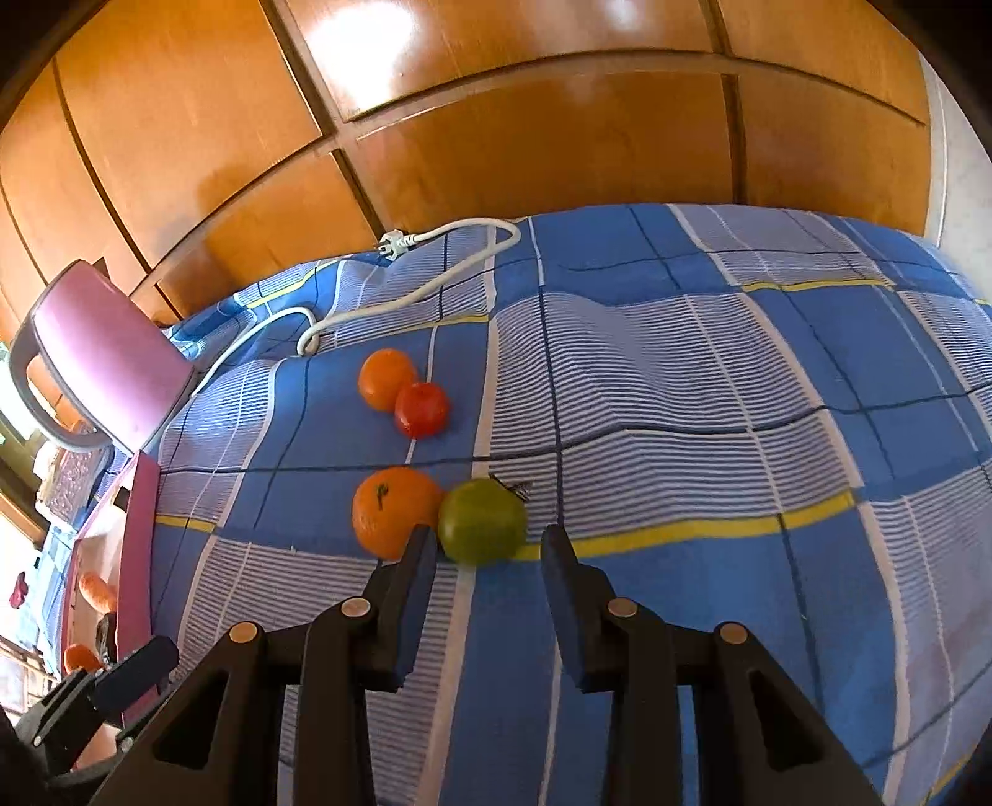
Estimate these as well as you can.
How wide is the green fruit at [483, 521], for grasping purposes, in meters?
0.032 m
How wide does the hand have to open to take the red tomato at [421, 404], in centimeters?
2.8 cm
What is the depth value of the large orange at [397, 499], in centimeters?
14.1 cm
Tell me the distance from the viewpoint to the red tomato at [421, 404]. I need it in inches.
7.4 in
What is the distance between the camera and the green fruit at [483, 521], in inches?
5.1 in
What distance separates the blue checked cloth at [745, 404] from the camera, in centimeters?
14.9 cm
